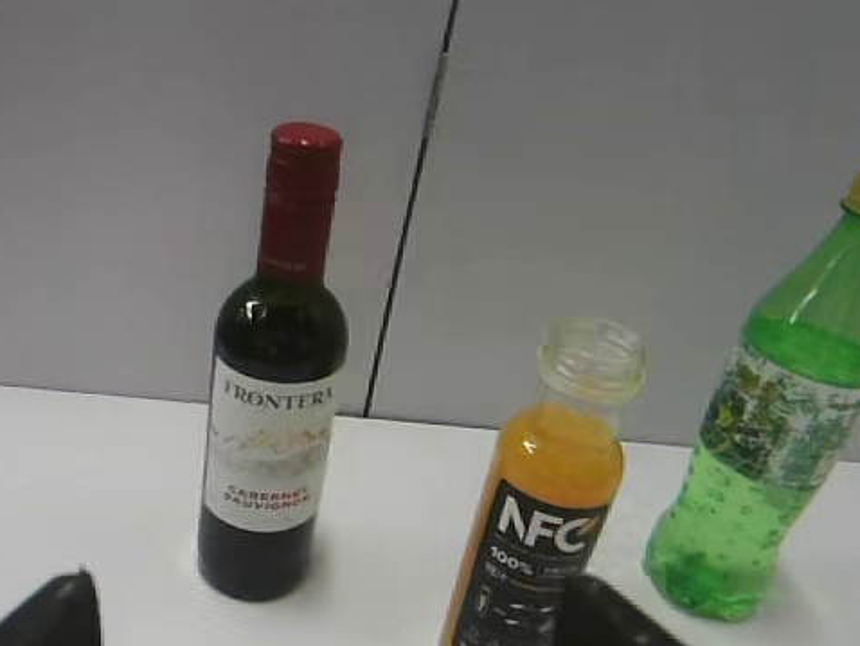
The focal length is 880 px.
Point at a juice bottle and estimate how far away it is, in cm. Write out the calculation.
Location: (555, 468)
Edge pixels: (484, 487), (602, 526)
Apparent size = √((602 - 484)² + (526 - 487)²) = 124 px
Real size ≈ 5.0 cm
Depth = focal length × real size / apparent size = 880 × 5.0 / 124 = 35.5 cm
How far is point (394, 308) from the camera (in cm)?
58.0
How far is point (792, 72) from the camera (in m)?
0.494
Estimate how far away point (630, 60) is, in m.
0.492
